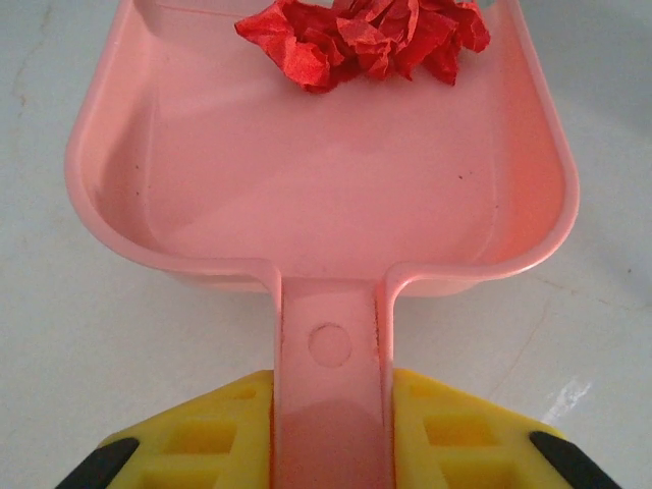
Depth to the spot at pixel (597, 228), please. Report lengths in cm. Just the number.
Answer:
19
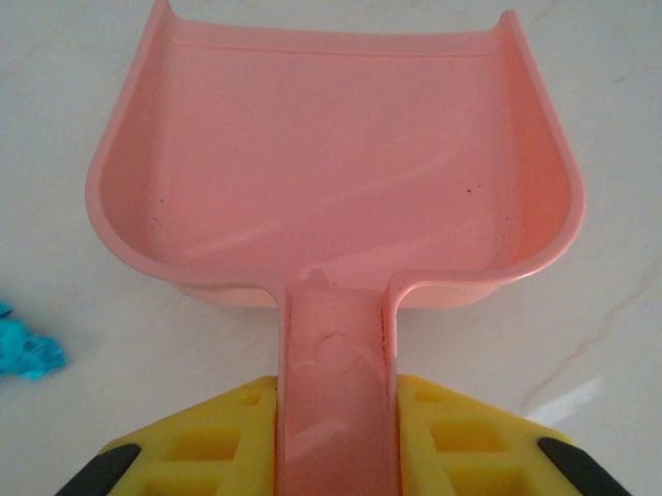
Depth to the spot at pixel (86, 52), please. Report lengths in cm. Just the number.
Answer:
19
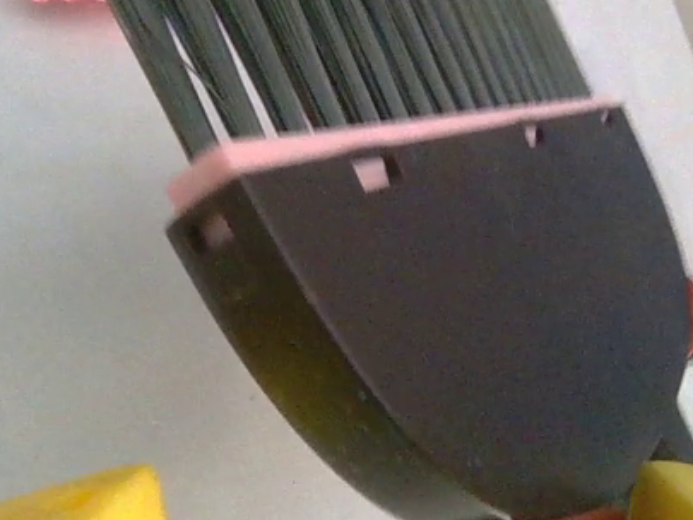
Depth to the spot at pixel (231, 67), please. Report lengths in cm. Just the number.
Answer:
8
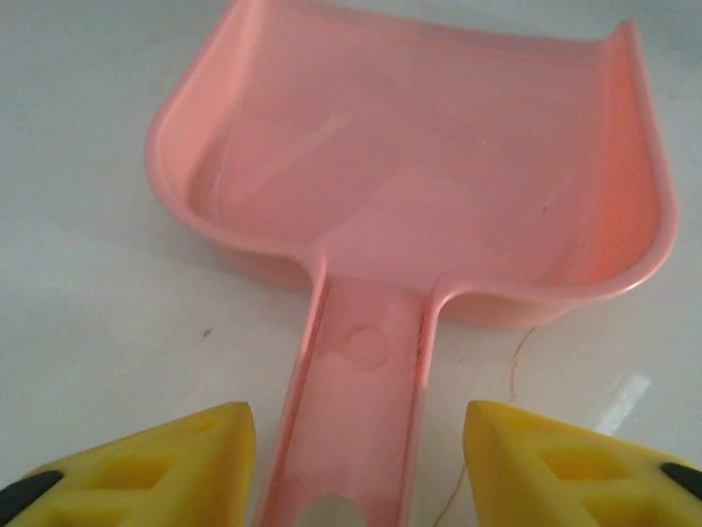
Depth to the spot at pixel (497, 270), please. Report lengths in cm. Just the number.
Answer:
13
